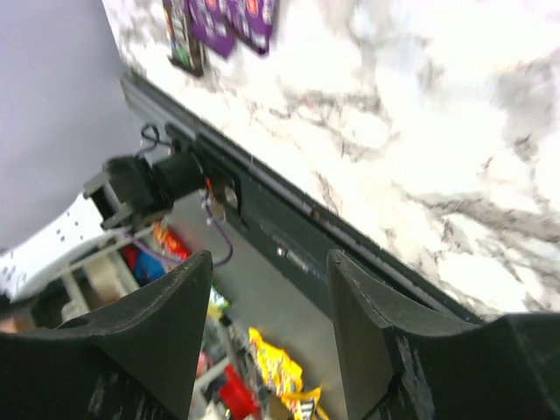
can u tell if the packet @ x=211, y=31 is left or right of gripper left
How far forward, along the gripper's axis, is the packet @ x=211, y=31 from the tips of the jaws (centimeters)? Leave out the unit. 24.0
